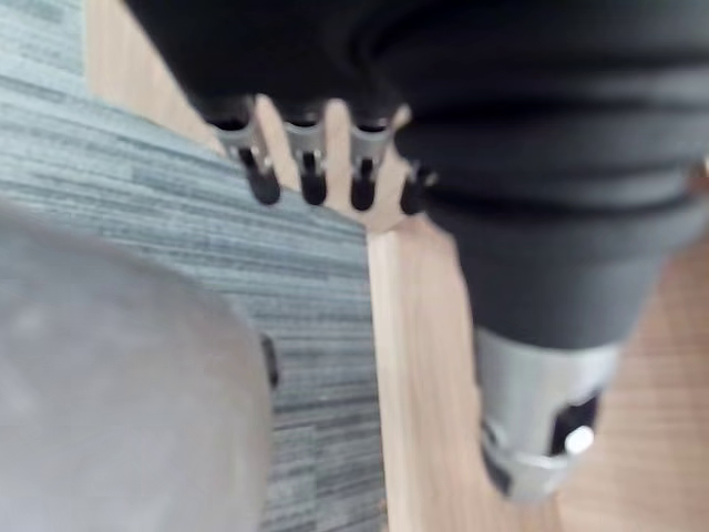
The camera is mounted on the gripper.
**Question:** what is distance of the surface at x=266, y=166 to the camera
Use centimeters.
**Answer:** 15.5 centimeters

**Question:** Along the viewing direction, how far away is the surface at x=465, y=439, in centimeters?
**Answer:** 54.3 centimeters

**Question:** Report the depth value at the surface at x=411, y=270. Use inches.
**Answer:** 22.7 inches

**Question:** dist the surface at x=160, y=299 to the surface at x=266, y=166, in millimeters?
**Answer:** 106 millimeters

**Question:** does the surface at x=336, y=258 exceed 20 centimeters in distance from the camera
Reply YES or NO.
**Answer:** YES

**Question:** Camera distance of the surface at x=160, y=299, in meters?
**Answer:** 0.064 meters

